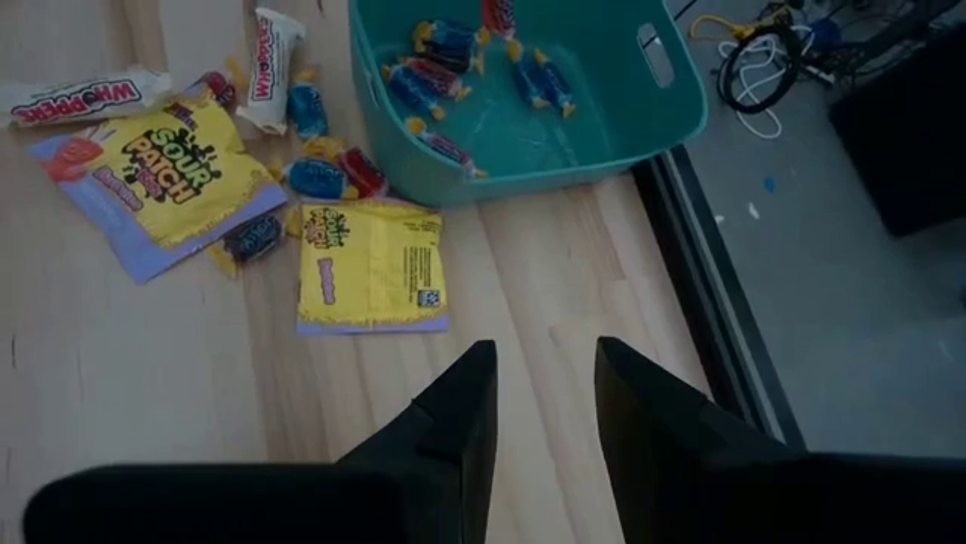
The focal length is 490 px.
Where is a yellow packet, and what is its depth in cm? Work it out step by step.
Pixel: (373, 284)
Edge pixels: (301, 266), (441, 266)
Apparent size = 441 − 301 = 140 px
Physical size ≈ 7.5 cm
Distance = focal length × physical size ÷ apparent size = 490 × 7.5 ÷ 140 = 26.2 cm
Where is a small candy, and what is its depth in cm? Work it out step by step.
Pixel: (403, 80)
Edge pixels: (385, 65), (442, 117)
Apparent size = √((442 − 385)² + (117 − 65)²) = 77 px
Physical size ≈ 4.8 cm
Distance = focal length × physical size ÷ apparent size = 490 × 4.8 ÷ 77 = 30.5 cm
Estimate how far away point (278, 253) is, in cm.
26.3
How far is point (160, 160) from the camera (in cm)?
24.0
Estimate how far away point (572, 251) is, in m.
0.332
